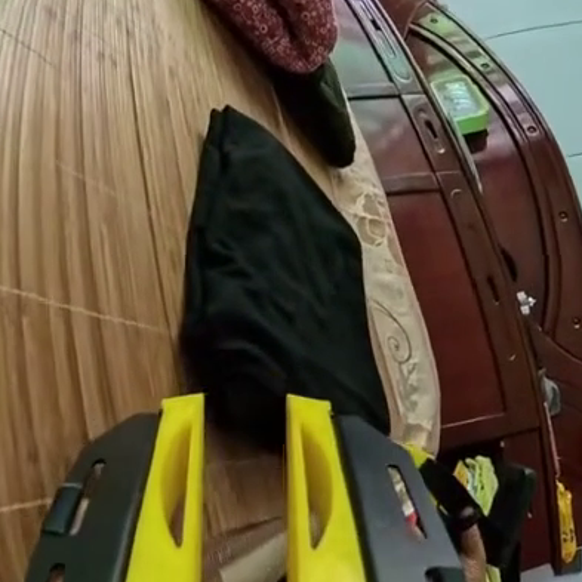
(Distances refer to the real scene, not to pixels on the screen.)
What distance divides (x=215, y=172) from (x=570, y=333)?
1248 millimetres

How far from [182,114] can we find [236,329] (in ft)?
0.742

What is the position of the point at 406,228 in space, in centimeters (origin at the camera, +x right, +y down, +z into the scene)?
(32.2, -18.3, 118.2)

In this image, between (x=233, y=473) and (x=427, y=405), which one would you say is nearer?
(x=233, y=473)

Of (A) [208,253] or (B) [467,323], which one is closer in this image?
(A) [208,253]

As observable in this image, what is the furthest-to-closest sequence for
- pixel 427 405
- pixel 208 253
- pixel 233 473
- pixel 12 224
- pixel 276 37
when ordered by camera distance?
pixel 427 405 → pixel 276 37 → pixel 208 253 → pixel 233 473 → pixel 12 224

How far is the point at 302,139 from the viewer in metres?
0.929

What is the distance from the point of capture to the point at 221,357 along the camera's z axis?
233 millimetres

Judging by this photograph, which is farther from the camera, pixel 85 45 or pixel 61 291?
pixel 85 45

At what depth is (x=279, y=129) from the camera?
73.1cm

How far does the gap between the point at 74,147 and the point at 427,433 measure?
0.897 metres

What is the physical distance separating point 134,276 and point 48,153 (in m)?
0.078

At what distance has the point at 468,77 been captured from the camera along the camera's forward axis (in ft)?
4.731

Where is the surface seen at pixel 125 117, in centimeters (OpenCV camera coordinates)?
(-10.7, -12.3, 26.8)

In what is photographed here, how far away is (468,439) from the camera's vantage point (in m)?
0.974

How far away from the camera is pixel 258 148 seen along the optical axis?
376 mm

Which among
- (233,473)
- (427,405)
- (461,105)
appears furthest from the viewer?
(461,105)

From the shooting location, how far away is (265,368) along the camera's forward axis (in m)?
0.253

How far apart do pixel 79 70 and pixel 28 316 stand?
7.24 inches

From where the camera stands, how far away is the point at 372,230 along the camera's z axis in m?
1.077

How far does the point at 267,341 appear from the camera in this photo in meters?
0.263

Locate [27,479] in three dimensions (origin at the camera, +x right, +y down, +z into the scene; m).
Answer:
(-0.087, 0.057, 0.109)

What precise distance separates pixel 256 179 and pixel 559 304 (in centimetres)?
120.2
